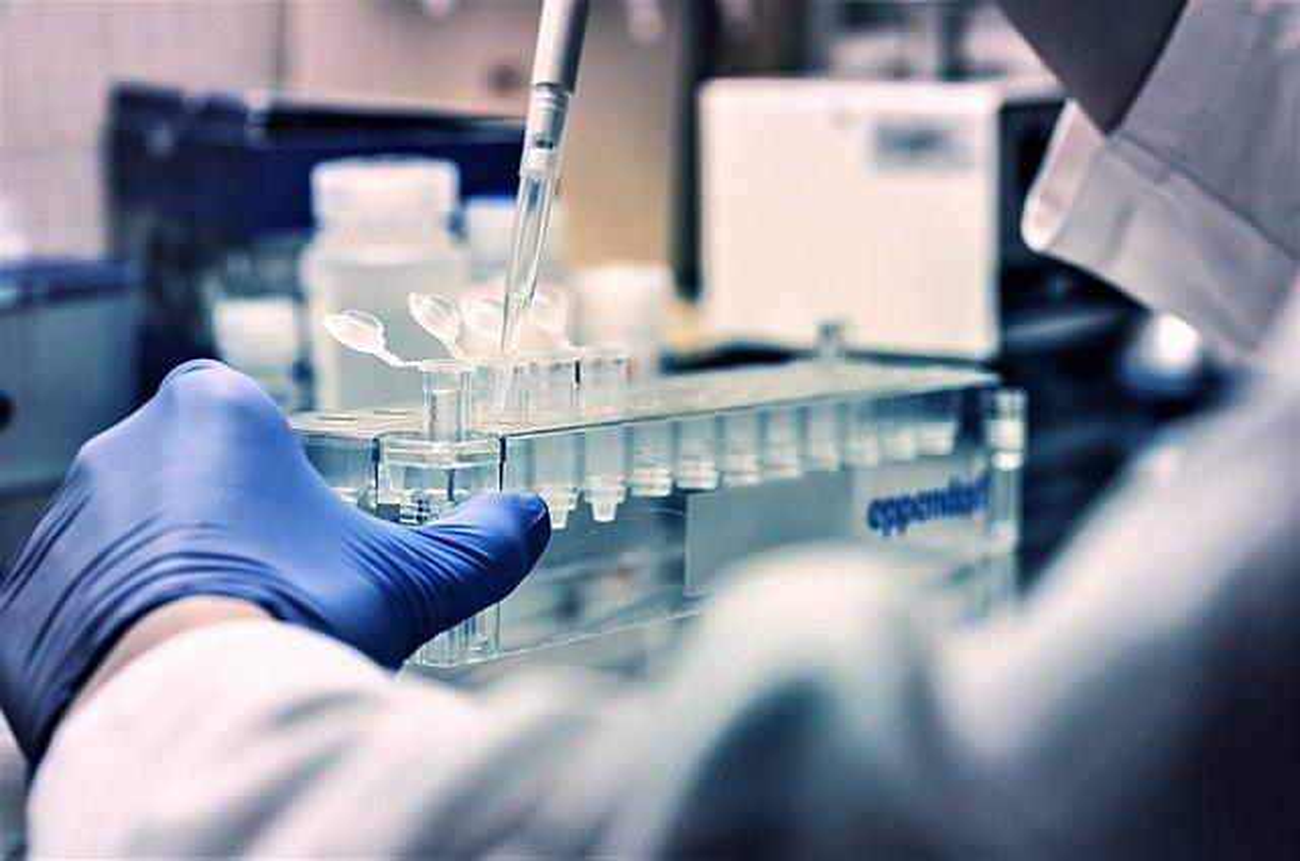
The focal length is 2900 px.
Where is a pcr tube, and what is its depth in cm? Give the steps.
Pixel: (557, 443)
Edge pixels: (549, 354), (559, 528)
Apparent size = √((559 − 549)² + (528 − 354)²) = 174 px
Real size ≈ 4.1 cm
Distance from the camera = focal length × real size ÷ apparent size = 2900 × 4.1 ÷ 174 = 68.3 cm
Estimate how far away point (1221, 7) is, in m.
0.79
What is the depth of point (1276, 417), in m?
0.46
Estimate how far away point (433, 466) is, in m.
0.65
